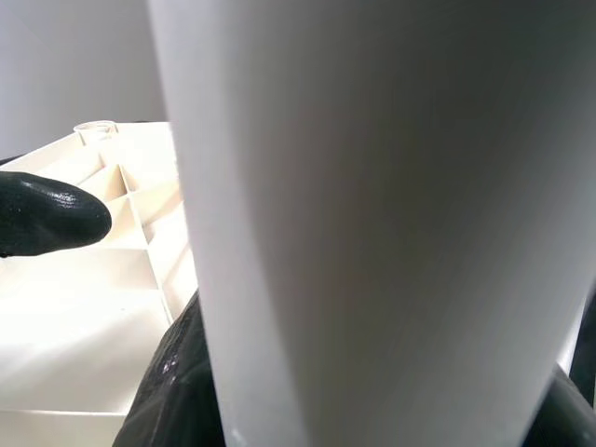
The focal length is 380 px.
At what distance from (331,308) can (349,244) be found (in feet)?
0.036

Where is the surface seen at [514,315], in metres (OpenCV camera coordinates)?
(0.033, 0.015, 0.057)

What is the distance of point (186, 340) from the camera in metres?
0.065

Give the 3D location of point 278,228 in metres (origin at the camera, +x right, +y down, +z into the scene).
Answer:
(-0.002, 0.002, 0.053)

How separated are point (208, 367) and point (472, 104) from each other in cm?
5.6

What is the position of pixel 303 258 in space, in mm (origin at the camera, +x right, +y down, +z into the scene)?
(1, 6, 54)

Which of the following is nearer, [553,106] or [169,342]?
[553,106]

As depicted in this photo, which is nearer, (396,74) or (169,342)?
(396,74)

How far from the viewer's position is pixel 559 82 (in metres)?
0.045

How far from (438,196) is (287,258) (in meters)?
0.022

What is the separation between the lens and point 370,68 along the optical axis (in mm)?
45

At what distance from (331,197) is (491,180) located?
0.021m

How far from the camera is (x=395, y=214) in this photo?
50mm

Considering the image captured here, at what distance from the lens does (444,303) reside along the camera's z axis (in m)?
0.055

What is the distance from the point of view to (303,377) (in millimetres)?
62

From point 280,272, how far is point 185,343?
0.023m

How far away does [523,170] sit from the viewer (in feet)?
0.159

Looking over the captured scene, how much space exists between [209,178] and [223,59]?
16 mm

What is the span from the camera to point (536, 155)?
0.048 meters

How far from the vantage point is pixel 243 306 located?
60mm
